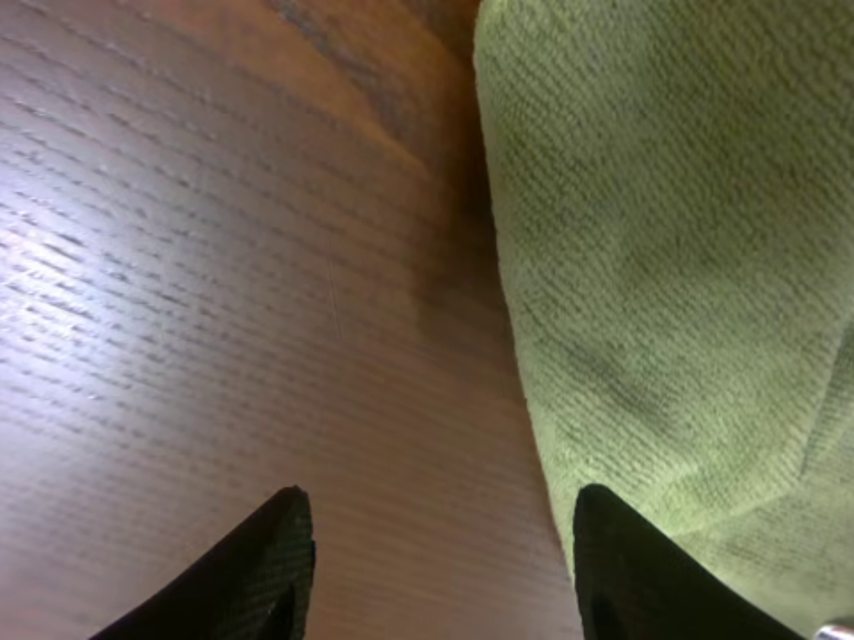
The green cloth at x=748, y=148 lies ahead of the gripper tips, along the gripper axis, by 53 mm.
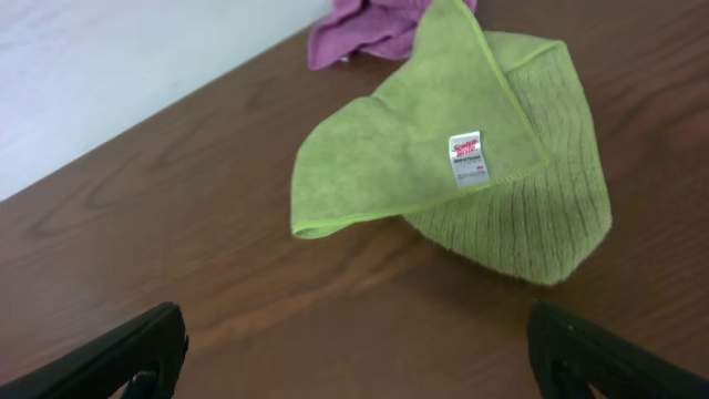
The green cloth at x=489, y=82 lies ahead of the gripper tips, along the gripper axis, by 209 mm.
